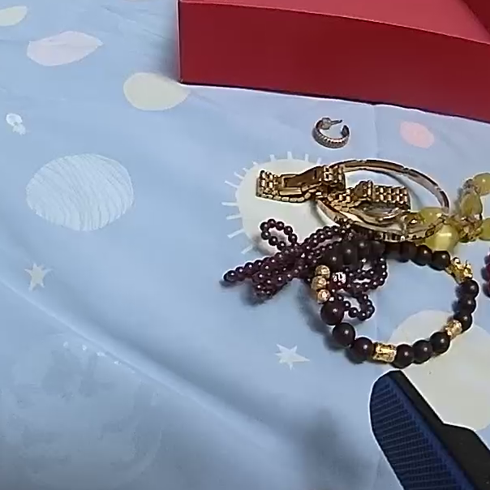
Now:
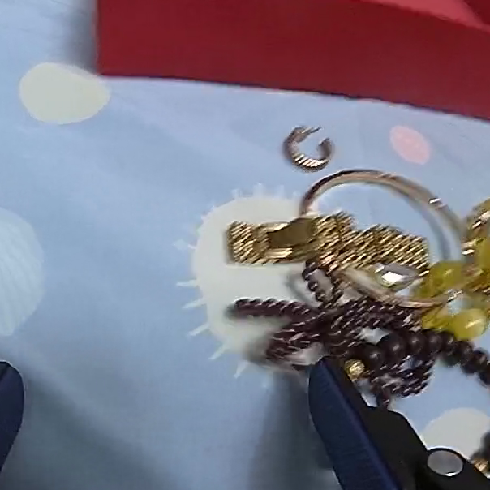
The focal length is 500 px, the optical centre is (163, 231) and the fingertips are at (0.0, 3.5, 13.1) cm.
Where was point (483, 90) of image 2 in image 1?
[487, 95]
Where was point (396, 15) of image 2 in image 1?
[411, 34]
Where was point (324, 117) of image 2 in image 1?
[347, 113]
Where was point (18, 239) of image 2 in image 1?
[115, 174]
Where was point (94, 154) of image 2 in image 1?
[173, 129]
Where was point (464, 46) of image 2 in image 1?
[469, 56]
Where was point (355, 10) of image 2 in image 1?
[378, 31]
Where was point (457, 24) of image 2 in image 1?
[465, 40]
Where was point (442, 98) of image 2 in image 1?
[451, 103]
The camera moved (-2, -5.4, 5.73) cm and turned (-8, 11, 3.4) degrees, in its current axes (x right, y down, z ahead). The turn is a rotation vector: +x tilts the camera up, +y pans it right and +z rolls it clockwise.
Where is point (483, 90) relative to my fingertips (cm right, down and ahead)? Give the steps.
In image 1: (487, 95)
Lens distortion: significant, but it mostly cancels in the depth
Corrected for the turn = (487, 95) rotated by (8, -11, -3.4) degrees = (366, 18)
Parallax in x = 366 - 483 = -117 px
Pixels from centre = 366 - 163 = 203 px
Depth = (focal length * move right - pixels from centre * move ahead) / parallax = (500 * (-2) - 203 * 5.73) / (-117) = (-1000 - 1163.19) / (-117) = -2163.19 / (-117) = 18.5 cm
Right of the camera ~ 14.4 cm
Down from the camera ~ -6.4 cm
From the fingertips = (right, down, depth) - fingertips = (14.4, -6.4, 18.5) - (0.0, 3.5, 13.1) = (14.4, -9.9, 5.4) cm
Would the fingertips close on that exact spot? no
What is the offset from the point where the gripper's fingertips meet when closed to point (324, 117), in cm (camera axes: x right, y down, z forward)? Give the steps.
In image 1: (347, 113)
Lens distortion: too large to triangulate
Estimated depth ~ 18.6 cm
Right of the camera ~ 6.3 cm
Down from the camera ~ -4.5 cm
From the fingertips = (right, down, depth) - fingertips = (6.3, -4.5, 18.6) - (0.0, 3.5, 13.1) = (6.3, -8.0, 5.5) cm
Would the fingertips close on that exact spot? no
